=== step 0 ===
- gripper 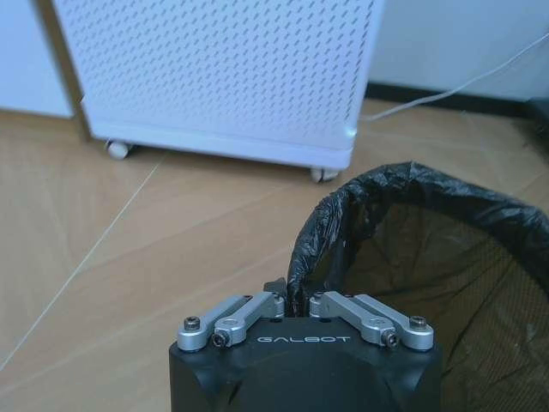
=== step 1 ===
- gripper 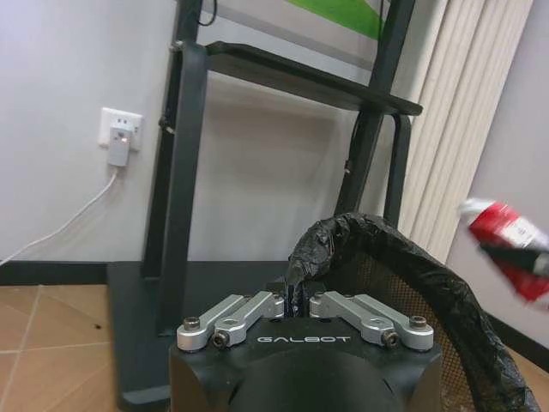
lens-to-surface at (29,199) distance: 73.7cm.
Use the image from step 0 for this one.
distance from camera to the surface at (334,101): 60.0cm.
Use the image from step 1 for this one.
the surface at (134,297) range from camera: 67.8cm.
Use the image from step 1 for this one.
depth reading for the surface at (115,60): 72.4cm.
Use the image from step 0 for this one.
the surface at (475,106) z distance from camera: 106.1cm.
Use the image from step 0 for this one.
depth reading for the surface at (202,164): 77.6cm.
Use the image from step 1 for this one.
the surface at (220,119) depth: 85.8cm.
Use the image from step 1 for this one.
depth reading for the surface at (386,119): 99.8cm.
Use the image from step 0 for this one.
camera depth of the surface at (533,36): 92.3cm.
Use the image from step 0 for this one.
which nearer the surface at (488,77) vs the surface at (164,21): The surface at (164,21).
